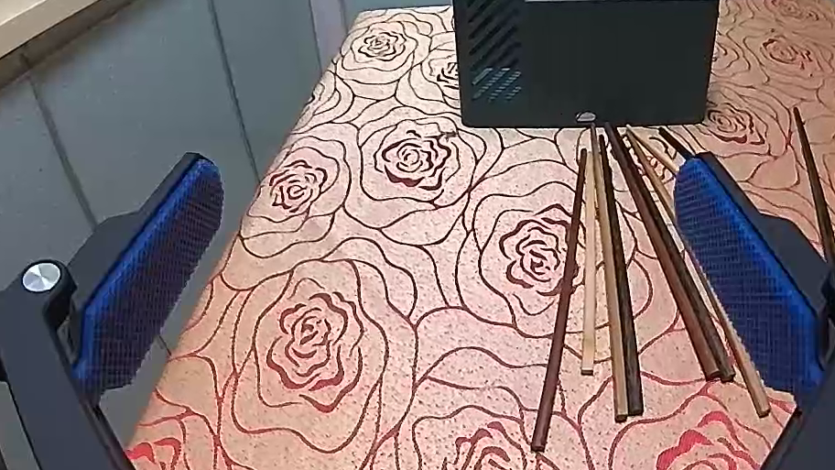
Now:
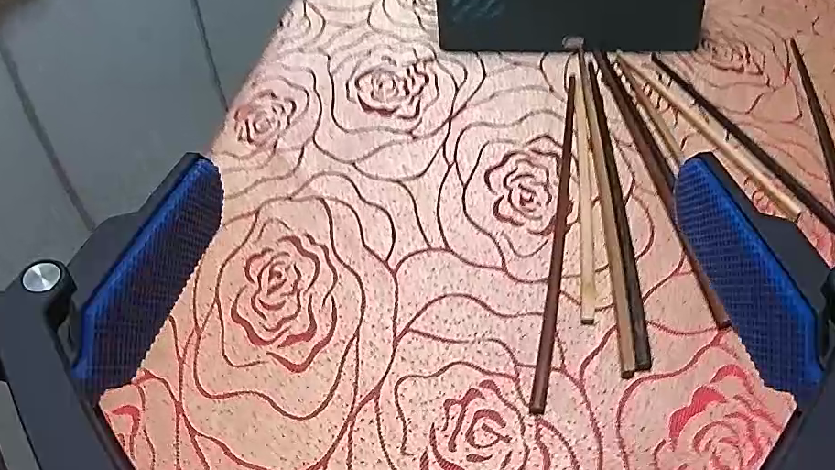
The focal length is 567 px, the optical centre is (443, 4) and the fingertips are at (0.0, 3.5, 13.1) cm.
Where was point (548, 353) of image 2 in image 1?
[550, 399]
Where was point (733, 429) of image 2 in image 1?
[715, 468]
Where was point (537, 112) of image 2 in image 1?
[550, 183]
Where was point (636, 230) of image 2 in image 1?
[636, 291]
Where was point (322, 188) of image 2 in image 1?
[351, 251]
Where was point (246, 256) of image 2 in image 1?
[281, 310]
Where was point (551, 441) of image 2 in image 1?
out of view
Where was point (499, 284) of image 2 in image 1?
[509, 339]
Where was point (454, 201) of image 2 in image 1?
[471, 264]
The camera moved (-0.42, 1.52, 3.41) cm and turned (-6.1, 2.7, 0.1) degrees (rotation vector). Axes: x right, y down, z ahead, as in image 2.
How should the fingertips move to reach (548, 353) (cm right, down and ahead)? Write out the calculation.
Same point in image 1: (550, 399)
Lens distortion: too large to triangulate
Depth ≈ 20.7 cm
Right of the camera ≈ 4.5 cm
Down from the camera ≈ 15.0 cm
From the fingertips = (right, down, depth) - fingertips = (4.5, 15.0, 20.7) - (0.0, 3.5, 13.1) = (4.5, 11.5, 7.6) cm
Would the fingertips close on that exact spot? no
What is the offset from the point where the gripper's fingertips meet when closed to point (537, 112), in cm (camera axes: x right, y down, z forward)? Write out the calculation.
Same point in image 1: (550, 183)
Lens distortion: too large to triangulate
Depth ≈ 36.8 cm
Right of the camera ≈ 6.3 cm
Down from the camera ≈ 7.1 cm
From the fingertips = (right, down, depth) - fingertips = (6.3, 7.1, 36.8) - (0.0, 3.5, 13.1) = (6.3, 3.6, 23.7) cm
Would the fingertips close on that exact spot? no
